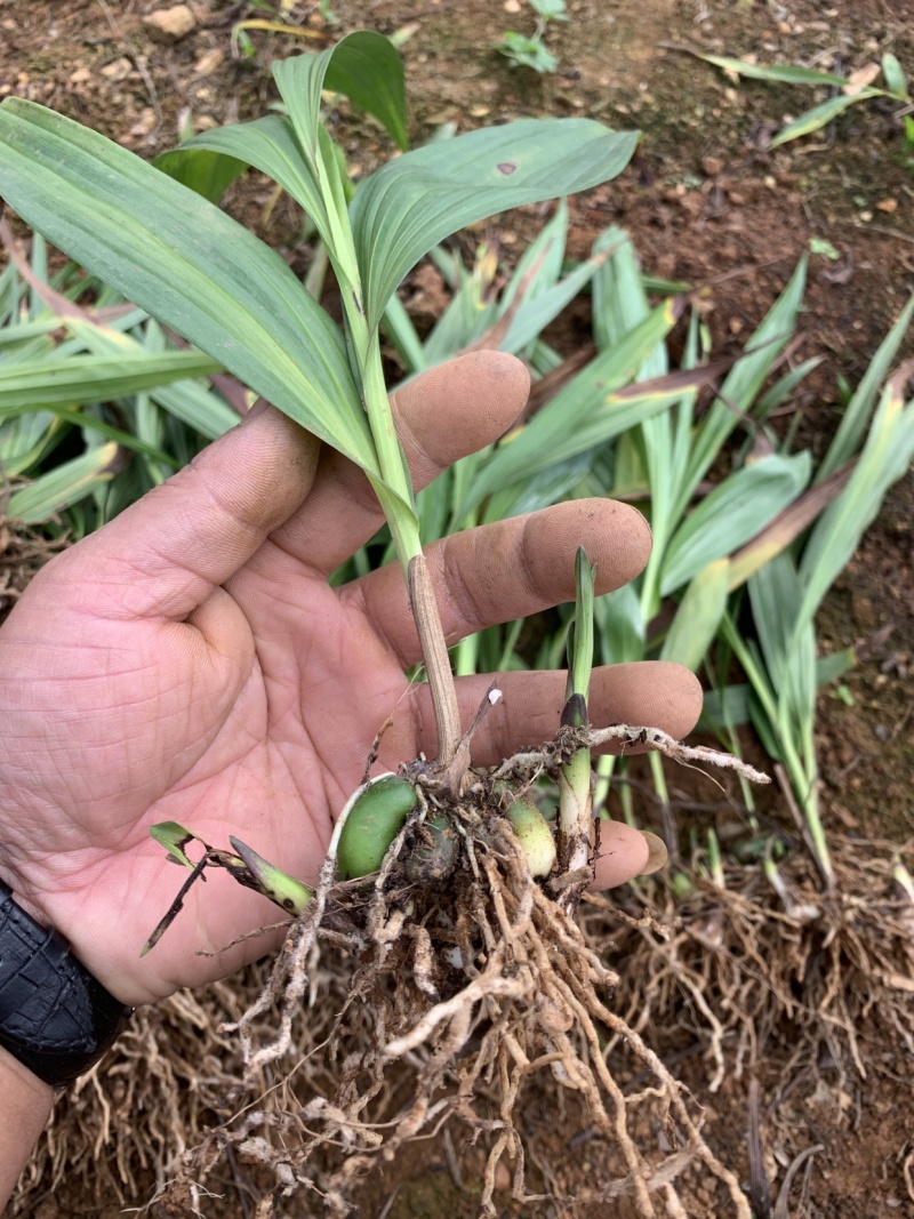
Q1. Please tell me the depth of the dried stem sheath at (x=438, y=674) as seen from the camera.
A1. 9.6 in

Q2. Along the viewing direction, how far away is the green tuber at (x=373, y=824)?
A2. 9.0 in

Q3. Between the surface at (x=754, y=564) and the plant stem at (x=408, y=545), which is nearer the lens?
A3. the plant stem at (x=408, y=545)

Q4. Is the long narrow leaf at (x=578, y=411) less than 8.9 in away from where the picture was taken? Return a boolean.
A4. false

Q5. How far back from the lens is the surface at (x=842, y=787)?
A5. 13.9 in

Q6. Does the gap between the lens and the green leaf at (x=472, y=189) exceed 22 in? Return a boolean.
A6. false

